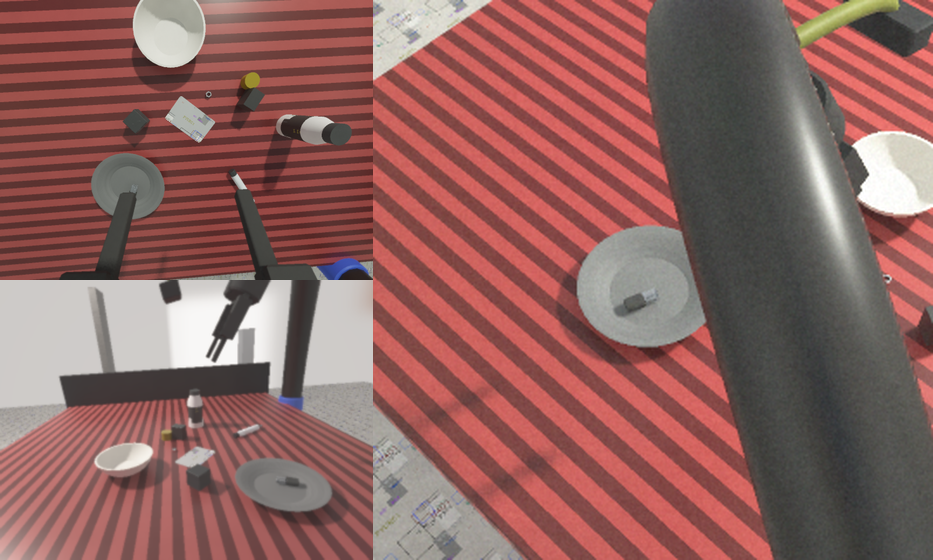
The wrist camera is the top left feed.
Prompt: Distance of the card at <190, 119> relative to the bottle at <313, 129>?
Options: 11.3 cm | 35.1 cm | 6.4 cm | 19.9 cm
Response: 19.9 cm

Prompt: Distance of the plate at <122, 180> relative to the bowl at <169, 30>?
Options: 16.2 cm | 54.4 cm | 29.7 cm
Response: 29.7 cm

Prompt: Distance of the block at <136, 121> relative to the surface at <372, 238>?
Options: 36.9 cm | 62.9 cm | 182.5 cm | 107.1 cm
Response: 62.9 cm

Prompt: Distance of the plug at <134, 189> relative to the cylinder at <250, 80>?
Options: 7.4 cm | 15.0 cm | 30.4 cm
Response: 30.4 cm

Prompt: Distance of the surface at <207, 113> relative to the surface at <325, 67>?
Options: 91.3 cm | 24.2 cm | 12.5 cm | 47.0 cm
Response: 24.2 cm

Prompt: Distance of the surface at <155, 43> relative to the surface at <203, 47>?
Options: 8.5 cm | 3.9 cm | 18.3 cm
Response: 8.5 cm

